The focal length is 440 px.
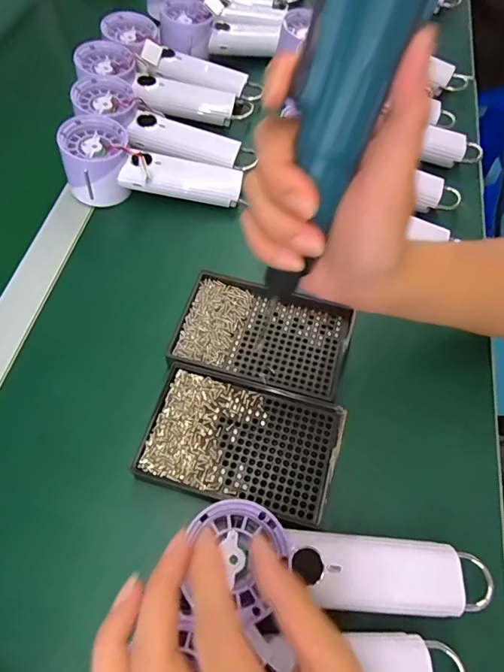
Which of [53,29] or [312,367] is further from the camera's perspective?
[53,29]

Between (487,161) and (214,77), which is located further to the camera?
(487,161)

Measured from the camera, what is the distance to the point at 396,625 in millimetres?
268

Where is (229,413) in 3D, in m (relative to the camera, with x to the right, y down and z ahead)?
(-0.018, 0.059, 0.334)

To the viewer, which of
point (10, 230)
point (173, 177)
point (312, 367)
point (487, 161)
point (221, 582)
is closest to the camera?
point (221, 582)

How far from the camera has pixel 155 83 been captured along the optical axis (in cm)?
49.0

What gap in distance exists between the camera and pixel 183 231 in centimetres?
46.0

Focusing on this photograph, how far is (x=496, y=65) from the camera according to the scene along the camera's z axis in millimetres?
966

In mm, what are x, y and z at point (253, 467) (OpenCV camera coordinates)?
(1, 95, 315)

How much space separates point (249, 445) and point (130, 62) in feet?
1.44

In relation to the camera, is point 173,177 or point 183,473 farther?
point 173,177

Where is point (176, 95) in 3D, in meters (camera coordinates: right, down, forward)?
(-0.086, -0.274, 0.498)

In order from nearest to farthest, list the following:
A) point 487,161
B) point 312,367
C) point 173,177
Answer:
point 312,367
point 173,177
point 487,161

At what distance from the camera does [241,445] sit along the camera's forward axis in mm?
323

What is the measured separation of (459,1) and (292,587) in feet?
2.57

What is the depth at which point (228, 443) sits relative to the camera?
0.32 meters

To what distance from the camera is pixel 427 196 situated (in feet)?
1.43

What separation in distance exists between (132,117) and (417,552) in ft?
1.53

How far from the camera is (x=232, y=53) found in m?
0.56

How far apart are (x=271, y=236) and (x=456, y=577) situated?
0.797 feet

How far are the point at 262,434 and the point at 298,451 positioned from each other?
0.03 meters

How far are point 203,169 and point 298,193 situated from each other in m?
0.27

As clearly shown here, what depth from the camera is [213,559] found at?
19.5cm
